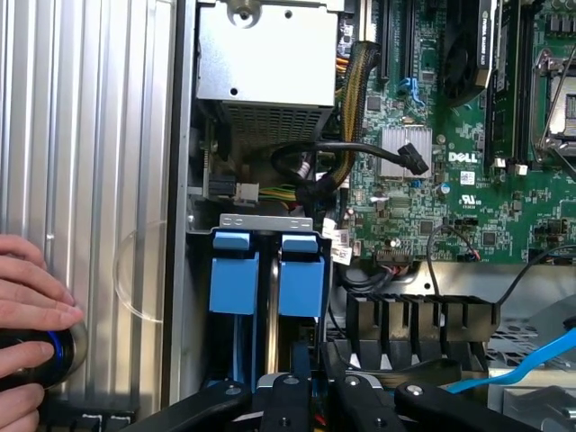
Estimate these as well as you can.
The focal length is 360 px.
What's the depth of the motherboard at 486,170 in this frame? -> 31.7 cm
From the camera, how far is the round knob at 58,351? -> 29.3 cm
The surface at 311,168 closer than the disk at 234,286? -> nope
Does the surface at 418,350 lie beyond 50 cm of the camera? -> nope
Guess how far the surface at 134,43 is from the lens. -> 32.6 cm
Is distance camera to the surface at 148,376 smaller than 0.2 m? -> nope
